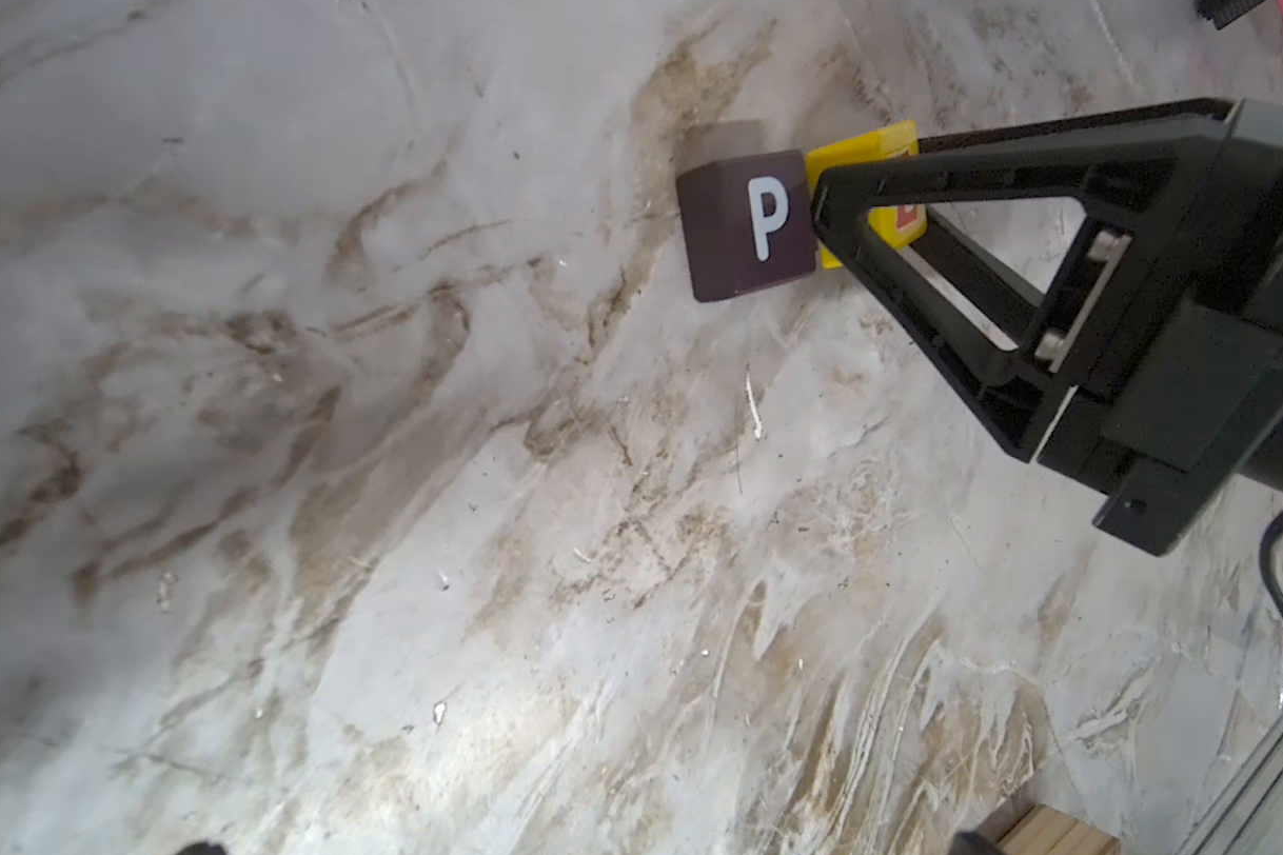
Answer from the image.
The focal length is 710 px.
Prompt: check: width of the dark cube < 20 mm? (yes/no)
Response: no

